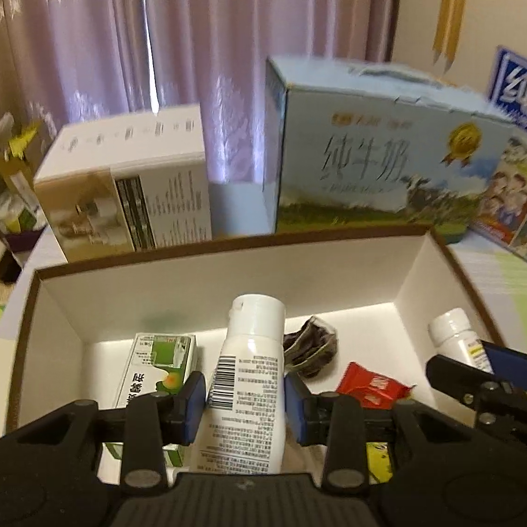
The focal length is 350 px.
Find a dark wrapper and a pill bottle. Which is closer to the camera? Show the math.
Dark wrapper: pixel (311, 346), depth ~ 28.5 cm
Pill bottle: pixel (453, 332), depth ~ 15.6 cm
Comparison: 15.6 < 28.5
Closer: pill bottle
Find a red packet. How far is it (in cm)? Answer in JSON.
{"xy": [371, 386], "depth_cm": 28.1}
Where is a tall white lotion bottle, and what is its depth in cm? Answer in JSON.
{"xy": [250, 367], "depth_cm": 14.4}
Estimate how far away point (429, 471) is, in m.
0.057
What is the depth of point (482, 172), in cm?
32.5
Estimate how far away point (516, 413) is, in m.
0.096
